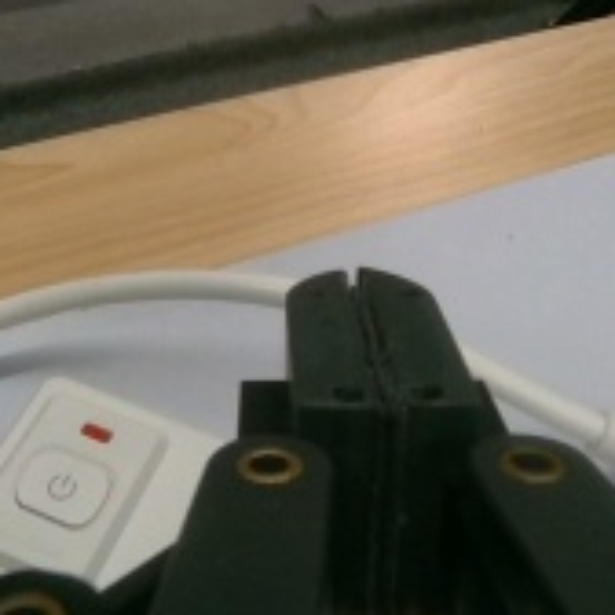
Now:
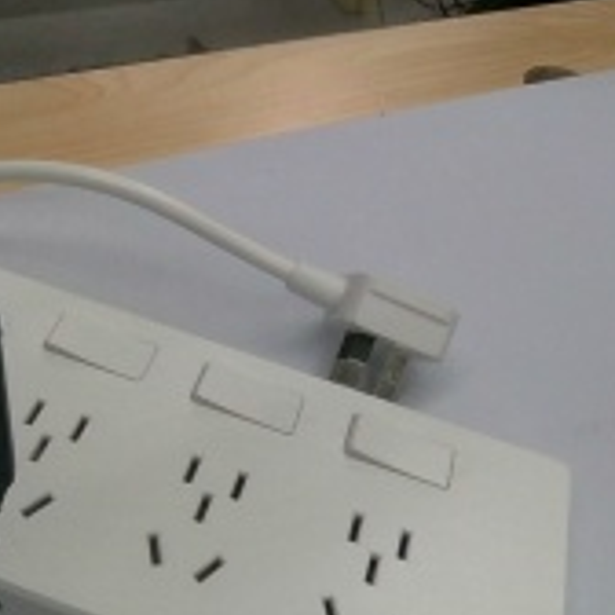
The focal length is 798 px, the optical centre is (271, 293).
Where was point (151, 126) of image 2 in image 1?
[337, 166]
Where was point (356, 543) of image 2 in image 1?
out of view
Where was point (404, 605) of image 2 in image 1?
out of view
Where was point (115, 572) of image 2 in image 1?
out of view
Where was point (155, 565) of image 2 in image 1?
out of view
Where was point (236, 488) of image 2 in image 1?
out of view
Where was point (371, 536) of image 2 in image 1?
out of view
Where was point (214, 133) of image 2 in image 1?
[415, 174]
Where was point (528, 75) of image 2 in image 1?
out of view
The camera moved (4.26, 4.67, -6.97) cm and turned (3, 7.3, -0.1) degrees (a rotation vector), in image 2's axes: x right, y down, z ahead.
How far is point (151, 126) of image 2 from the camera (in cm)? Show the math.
Same point in image 1: (337, 166)
Lens distortion: small
With the camera's turn undone = (337, 166) rotated by (-3, -7.3, 0.1) degrees = (235, 209)
Shift in x = 235 − 151 = 84 px
Pixels from centre = 235 − 271 = -36 px
Depth = (focal length × move right − pixels from centre × move ahead) ÷ shift = (798 × 4.26 − (-36) × (-6.97)) ÷ 84 = (3399.48 − 250.92) ÷ 84 = 3148.56 ÷ 84 = 37.5 cm
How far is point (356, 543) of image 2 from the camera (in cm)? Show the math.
Same point in image 1: out of view, so can't triangulate
Depth by eye ≈ 19.8 cm
